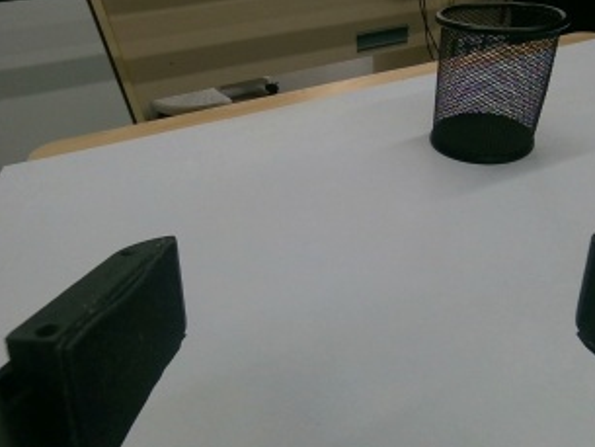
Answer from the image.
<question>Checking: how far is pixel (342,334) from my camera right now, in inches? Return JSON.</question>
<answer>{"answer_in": 8.1}</answer>
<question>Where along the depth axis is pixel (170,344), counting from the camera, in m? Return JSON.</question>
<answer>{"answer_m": 0.087}</answer>
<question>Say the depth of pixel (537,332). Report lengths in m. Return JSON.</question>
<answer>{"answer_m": 0.190}</answer>
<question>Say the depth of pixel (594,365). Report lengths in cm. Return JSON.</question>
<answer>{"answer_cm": 17.3}</answer>
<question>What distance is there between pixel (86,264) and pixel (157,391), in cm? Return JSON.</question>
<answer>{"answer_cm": 11.7}</answer>
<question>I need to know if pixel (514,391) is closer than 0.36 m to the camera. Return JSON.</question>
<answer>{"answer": true}</answer>
